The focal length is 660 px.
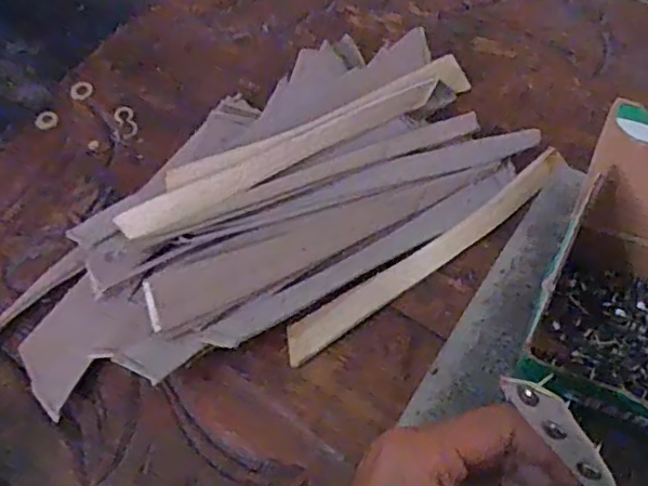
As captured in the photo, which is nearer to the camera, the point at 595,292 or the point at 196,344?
the point at 595,292

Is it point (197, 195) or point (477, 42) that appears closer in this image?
point (197, 195)

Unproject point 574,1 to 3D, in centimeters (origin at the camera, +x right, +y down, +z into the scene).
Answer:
(17.1, -16.4, 42.9)

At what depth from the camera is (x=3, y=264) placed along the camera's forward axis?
1.310 feet

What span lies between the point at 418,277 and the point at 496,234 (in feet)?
0.162

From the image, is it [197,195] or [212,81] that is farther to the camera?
[212,81]

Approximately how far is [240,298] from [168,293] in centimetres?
3.4

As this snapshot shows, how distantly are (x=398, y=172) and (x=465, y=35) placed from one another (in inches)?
5.24

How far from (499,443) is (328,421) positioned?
0.120 meters

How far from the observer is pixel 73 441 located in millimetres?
337

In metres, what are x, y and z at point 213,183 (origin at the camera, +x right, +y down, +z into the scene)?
(-0.056, -0.031, 0.359)

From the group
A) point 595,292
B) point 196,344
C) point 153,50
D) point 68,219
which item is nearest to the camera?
point 595,292

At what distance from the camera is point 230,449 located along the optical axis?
1.077 ft

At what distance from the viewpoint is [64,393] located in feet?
1.127

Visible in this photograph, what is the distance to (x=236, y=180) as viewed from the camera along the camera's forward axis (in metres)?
0.360

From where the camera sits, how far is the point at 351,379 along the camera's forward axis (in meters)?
0.331

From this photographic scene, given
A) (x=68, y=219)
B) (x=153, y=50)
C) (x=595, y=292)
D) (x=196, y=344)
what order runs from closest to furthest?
(x=595, y=292)
(x=196, y=344)
(x=68, y=219)
(x=153, y=50)

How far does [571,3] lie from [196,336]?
0.324 metres

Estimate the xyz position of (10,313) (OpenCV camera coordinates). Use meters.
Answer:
(-0.161, 0.037, 0.371)

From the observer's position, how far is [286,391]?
1.088 ft

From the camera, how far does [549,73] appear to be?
401 mm

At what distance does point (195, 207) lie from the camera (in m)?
0.355

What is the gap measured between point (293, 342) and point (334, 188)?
3.31 inches
